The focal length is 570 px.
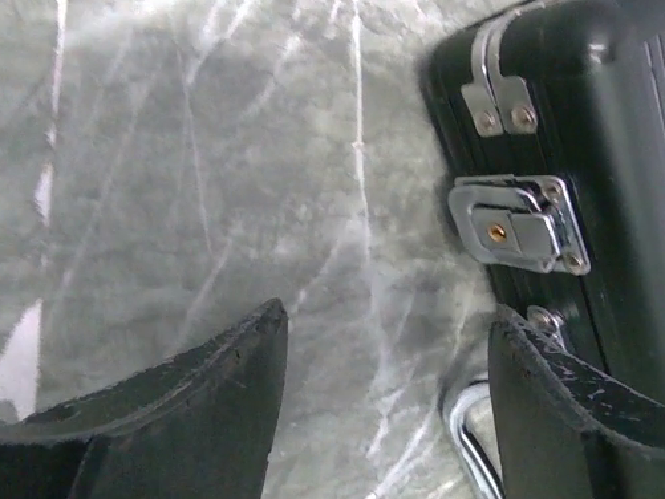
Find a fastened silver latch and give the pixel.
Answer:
(518, 226)

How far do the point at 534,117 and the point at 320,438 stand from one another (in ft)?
0.346

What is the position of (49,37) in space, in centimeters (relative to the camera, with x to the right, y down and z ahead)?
(-5.8, -4.4, 12.6)

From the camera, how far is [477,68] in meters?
0.141

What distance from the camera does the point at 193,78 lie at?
14.0cm

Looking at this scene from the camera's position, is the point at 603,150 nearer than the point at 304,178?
Yes

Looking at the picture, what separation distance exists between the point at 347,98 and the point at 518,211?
5.6cm

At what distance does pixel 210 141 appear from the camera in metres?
0.143

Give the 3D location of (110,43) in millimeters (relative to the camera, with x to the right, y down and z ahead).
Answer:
(-48, -45, 131)

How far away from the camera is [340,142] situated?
0.160m

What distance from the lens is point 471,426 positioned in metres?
0.190

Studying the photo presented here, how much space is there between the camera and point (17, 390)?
0.427 ft

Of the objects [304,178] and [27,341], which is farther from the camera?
[304,178]

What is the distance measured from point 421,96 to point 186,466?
12.4cm

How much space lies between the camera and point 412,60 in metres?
0.168

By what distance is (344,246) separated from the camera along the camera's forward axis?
0.163 metres

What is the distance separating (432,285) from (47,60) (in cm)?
11.7

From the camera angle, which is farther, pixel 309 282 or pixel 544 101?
pixel 309 282
